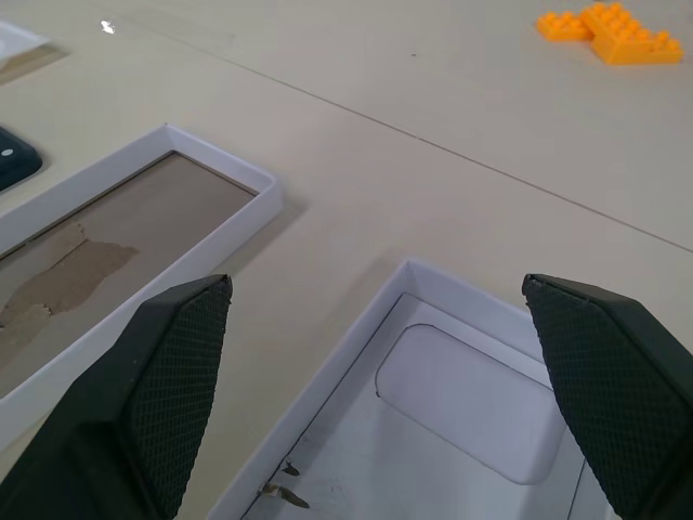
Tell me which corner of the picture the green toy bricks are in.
Top right, but they're orange-yellow, not green.
Which one is closer up, the lid at (455, 402) or the box at (131, 249)?
The lid, by the look of it.
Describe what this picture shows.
Two black gripper fingers reach over a pale tabletop holding shallow white box parts, some orange-yellow toy bricks and the edge of a dark object.
What is the depth value of point (77, 321) (cm)?
It's about 17.1 centimetres away.
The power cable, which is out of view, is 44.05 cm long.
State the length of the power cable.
44.05 cm
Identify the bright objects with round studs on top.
They are toy building bricks.
